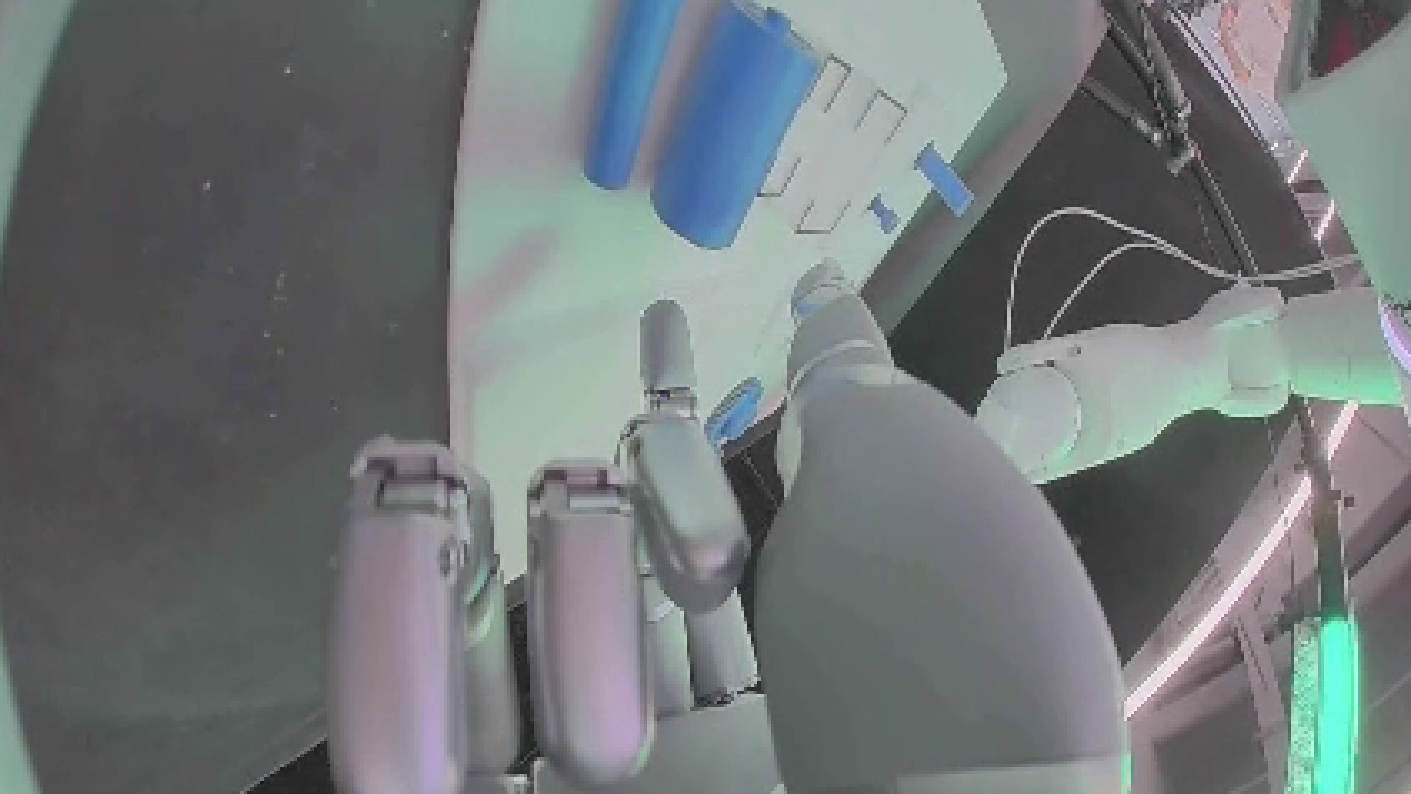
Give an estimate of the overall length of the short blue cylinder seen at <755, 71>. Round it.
6 centimetres
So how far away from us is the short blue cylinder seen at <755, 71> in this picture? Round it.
11 centimetres
